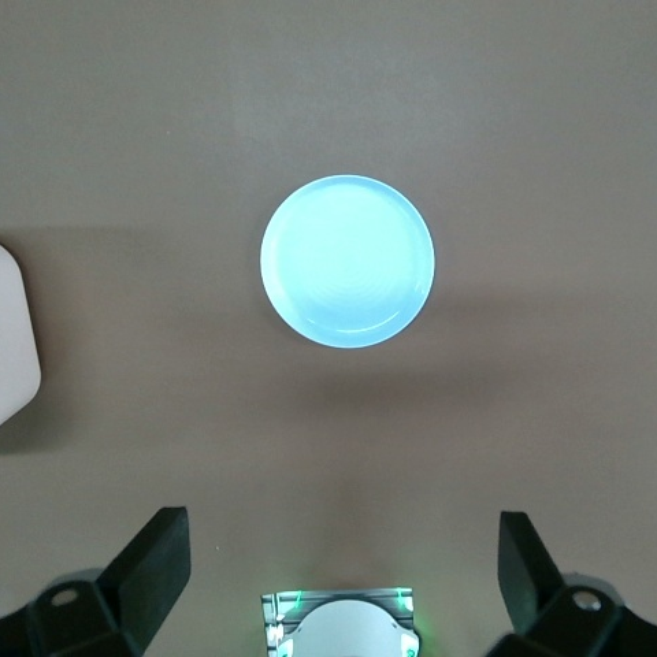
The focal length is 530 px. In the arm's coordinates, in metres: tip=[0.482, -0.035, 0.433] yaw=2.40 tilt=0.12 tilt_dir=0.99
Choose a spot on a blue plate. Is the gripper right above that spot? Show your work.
Blue plate: pixel (348, 259)
Where the gripper would land: (362, 293)
Error right in the picture ~ -0.015 m
Error up in the picture ~ 0.038 m
Picture right, in the arm's axes = (cos(yaw), sin(yaw)) = (cos(2.40), sin(2.40)) = (-0.737, 0.675)
Picture up, in the arm's axes = (-sin(yaw), cos(yaw)) = (-0.675, -0.737)
Move = error right * picture right + error up * picture up = -0.015 * (-0.737, 0.675) + 0.038 * (-0.675, -0.737) = (-0.015, -0.038) m
New position = tip + move = (0.482, -0.035) + (-0.015, -0.038) = (0.467, -0.073) m
Length of the move = sqrt((-0.015)**2 + (-0.038)**2) = 0.041 m
Lined up (within 0.02 m)? 0.041 >= 0.02, so no
